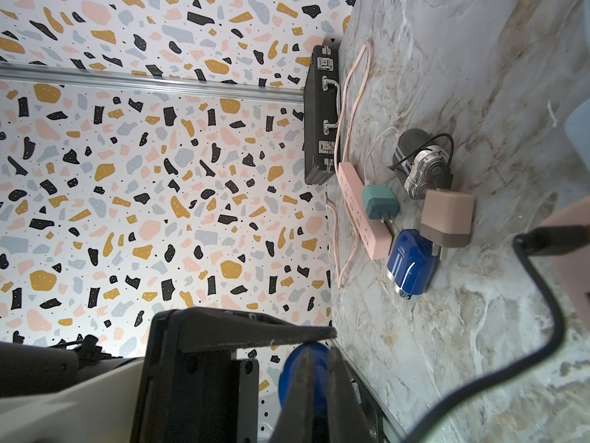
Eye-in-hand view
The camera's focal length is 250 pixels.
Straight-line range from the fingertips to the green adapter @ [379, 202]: 0.26 m.
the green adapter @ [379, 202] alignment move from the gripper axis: Right by 0.08 m and down by 0.04 m.
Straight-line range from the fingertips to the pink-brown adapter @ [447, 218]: 0.17 m.
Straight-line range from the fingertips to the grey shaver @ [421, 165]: 0.20 m.
